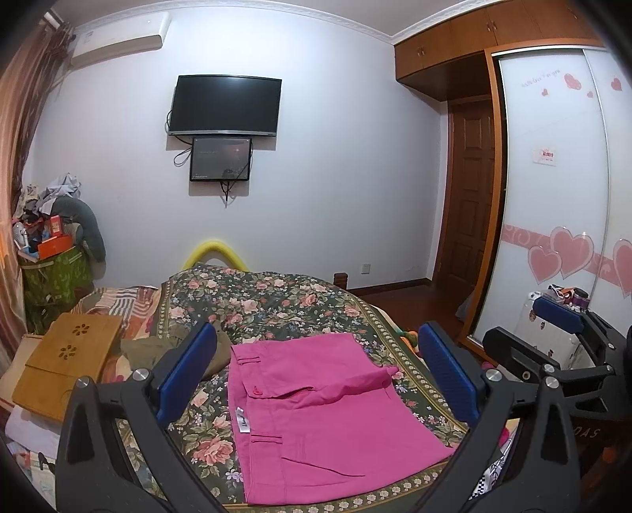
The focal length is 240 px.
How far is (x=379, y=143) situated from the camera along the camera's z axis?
6.035ft

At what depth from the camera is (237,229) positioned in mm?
1606

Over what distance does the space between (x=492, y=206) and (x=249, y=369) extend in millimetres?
1444

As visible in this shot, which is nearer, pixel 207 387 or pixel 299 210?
pixel 207 387

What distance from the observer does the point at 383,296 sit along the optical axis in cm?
220.7

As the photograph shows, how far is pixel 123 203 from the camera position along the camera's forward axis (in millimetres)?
1225

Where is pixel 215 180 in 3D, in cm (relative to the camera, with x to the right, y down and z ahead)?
(-64.7, -46.8, 140.7)

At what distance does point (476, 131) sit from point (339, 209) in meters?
1.542

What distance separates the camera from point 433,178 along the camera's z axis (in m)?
2.177

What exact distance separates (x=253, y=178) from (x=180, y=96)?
796 mm

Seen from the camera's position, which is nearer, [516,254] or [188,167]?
[516,254]

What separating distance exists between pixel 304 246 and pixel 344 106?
114.8 cm

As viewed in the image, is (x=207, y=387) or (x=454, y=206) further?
(x=454, y=206)

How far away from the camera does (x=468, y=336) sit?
1320 millimetres

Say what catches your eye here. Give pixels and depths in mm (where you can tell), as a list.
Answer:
- olive garment [157, 347]: 532 mm
- floral bedspread [276, 299]: 830 mm
- wooden lap desk [66, 355]

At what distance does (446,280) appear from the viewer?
2.209m

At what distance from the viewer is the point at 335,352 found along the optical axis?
1.806 feet

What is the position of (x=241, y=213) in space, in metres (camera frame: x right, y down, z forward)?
(-0.514, -0.277, 1.592)
